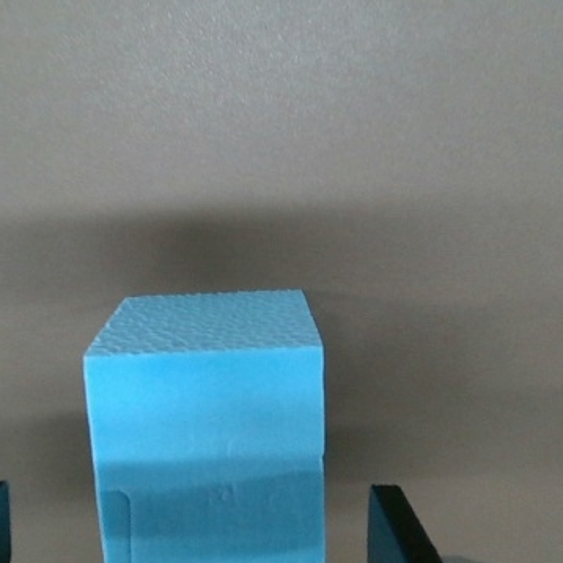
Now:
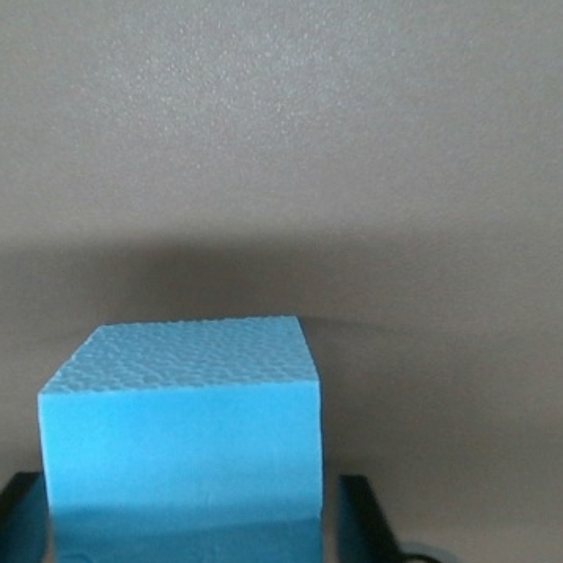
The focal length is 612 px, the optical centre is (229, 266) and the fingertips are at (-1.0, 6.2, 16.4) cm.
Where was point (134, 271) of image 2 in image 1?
[156, 247]
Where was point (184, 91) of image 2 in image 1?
[203, 87]
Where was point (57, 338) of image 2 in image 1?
[88, 308]
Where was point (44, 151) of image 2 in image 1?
[76, 140]
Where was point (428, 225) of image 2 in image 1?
[421, 209]
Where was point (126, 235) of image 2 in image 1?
[149, 215]
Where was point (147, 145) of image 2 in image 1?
[168, 135]
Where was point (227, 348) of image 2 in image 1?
[241, 318]
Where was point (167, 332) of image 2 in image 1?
[187, 303]
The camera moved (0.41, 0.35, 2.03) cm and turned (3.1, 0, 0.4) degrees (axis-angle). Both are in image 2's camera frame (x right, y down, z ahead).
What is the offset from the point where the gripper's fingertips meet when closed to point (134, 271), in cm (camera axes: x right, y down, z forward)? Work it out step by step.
Match in image 1: (156, 247)
Lens distortion: small
With the camera's turn undone = (156, 247) rotated by (-3.1, 0, -0.4) degrees = (156, 281)
Parallax in x = 156 − 134 = 22 px
Pixels from centre = 156 − 229 = -73 px
Depth = (focal length × move right − pixels from centre × move ahead) ÷ parallax = (612 × 0.41 − (-73) × 2.03) ÷ 22 = (250.92 − (-148.19)) ÷ 22 = 399.11 ÷ 22 = 18.1 cm
Right of the camera = (x − centre x) × depth ÷ focal length = (134 − 229) × 18.1 ÷ 612 = -2.8 cm
Down from the camera = (y − centre y) × depth ÷ focal length = (271 − 266) × 18.1 ÷ 612 = 0.1 cm
Offset = (right, down, depth) − fingertips = (-2.8, 0.1, 18.1) − (-1.0, 6.2, 16.4) = (-1.8, -6.1, 1.7) cm
Between the fingers? no
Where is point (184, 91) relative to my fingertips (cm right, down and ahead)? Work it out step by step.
Match in image 1: (203, 87)
Lens distortion: small
With the camera's turn undone = (203, 87) rotated by (-3.1, 0, -0.4) degrees = (202, 123)
Parallax in y = 123 − 91 = 32 px
Pixels from centre = 123 − 266 = -143 px
Depth = (focal length × move down − pixels from centre × move ahead) ÷ parallax = (612 × 0.35 − (-143) × 2.03) ÷ 32 = (214.2 − (-290.29)) ÷ 32 = 504.49 ÷ 32 = 15.8 cm
Right of the camera = (x − centre x) × depth ÷ focal length = (184 − 229) × 15.8 ÷ 612 = -1.2 cm
Down from the camera = (y − centre y) × depth ÷ focal length = (91 − 266) × 15.8 ÷ 612 = -4.5 cm
Offset = (right, down, depth) − fingertips = (-1.2, -4.5, 15.8) − (-1.0, 6.2, 16.4) = (-0.2, -10.7, -0.6) cm
Between the fingers? no
